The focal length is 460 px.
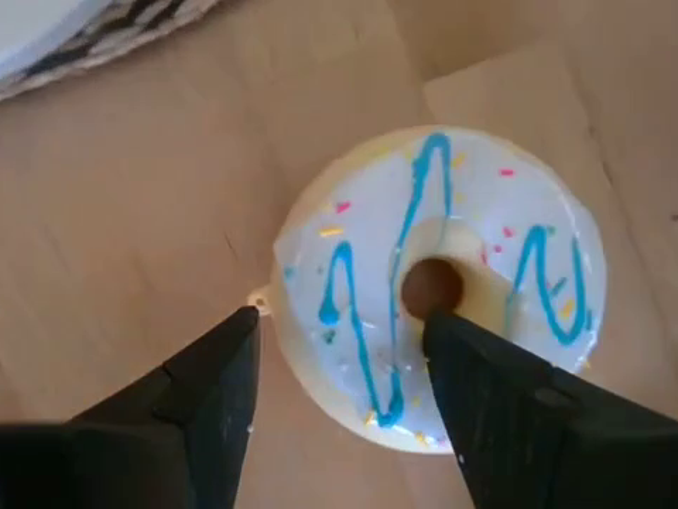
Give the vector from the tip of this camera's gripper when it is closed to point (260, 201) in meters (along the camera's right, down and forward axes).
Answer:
(-0.025, -0.034, 0.019)

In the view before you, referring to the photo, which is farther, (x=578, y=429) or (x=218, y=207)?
(x=218, y=207)

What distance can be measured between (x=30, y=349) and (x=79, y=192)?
0.046 metres

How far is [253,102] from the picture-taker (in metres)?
0.127

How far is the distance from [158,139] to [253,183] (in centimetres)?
2.9

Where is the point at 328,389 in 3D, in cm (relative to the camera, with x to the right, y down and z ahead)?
(-0.3, 3.1, 10.6)

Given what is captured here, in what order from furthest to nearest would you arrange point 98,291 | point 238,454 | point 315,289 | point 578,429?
point 98,291, point 315,289, point 238,454, point 578,429

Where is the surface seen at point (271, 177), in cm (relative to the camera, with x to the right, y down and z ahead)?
(-1.9, -2.2, 12.9)

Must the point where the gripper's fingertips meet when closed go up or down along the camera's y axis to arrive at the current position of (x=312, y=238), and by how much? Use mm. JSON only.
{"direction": "up", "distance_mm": 22}

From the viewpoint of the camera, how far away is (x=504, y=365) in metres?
0.075

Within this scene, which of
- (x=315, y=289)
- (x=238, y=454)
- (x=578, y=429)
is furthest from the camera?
(x=315, y=289)

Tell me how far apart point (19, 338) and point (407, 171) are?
4.44 inches

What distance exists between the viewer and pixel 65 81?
0.120 m

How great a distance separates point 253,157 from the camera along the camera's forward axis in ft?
0.419

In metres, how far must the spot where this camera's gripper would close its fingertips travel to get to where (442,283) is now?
0.026

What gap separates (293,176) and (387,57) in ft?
0.143

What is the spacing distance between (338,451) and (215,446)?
78 mm

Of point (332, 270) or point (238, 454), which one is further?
point (332, 270)

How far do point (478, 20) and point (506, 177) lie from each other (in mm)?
59

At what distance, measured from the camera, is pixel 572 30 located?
0.459ft

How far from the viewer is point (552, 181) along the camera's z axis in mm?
108

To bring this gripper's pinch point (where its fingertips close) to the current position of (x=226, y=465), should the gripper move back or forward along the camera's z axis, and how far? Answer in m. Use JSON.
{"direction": "back", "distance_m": 0.038}

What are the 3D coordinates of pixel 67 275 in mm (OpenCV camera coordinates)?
(-75, 6, 122)

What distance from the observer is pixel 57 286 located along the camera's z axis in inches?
4.78

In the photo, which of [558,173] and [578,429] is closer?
[578,429]

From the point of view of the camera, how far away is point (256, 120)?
0.127 meters

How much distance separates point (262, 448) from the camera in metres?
0.131
